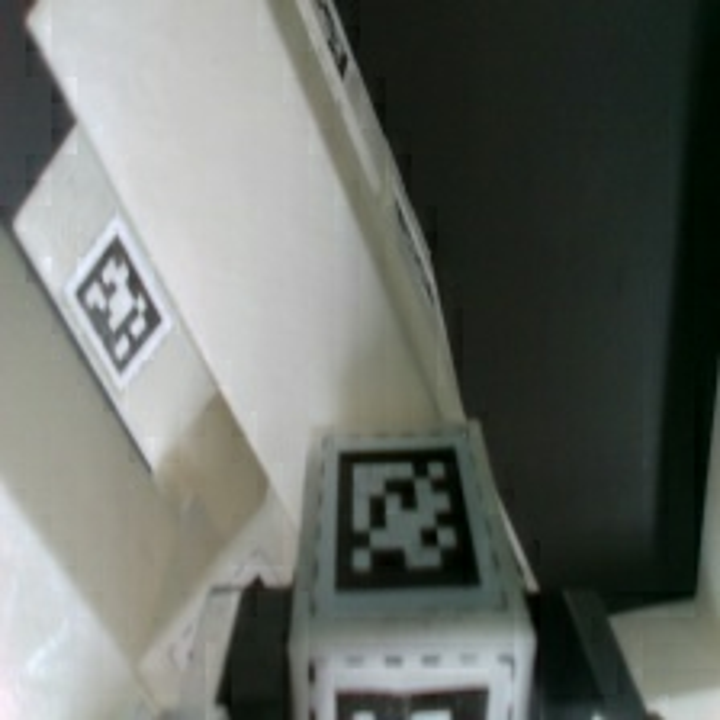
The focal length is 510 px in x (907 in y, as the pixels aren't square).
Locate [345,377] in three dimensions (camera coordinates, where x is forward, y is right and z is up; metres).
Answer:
(0.100, -0.004, -0.003)

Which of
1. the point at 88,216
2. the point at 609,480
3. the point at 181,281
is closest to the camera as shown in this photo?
the point at 181,281

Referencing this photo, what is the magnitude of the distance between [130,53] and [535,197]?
0.481 feet

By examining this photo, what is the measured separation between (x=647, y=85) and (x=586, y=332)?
5.5 cm

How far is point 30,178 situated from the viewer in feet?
0.594

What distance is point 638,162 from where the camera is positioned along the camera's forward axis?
0.185m

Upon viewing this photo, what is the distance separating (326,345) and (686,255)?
0.533ft

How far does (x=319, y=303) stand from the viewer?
9.6cm

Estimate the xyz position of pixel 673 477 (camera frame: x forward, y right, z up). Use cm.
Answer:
(21.9, 13.3, -3.0)

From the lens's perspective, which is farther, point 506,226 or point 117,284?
point 506,226

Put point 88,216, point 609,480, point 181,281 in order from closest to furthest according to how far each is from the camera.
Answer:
point 181,281, point 88,216, point 609,480

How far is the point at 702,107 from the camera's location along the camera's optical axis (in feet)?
0.592

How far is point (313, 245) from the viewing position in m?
0.094

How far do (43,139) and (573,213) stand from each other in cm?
19.2

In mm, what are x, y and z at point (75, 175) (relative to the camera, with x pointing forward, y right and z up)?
(165, -94, 33)

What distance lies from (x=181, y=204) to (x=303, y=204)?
0.022 m

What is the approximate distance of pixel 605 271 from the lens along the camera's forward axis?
19.6 centimetres

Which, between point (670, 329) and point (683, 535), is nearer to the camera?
point (670, 329)

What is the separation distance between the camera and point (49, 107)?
176 mm

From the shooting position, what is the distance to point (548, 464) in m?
0.219

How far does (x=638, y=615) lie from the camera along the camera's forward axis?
0.236 m

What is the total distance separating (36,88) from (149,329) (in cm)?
6.1

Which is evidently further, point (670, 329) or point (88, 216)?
point (670, 329)
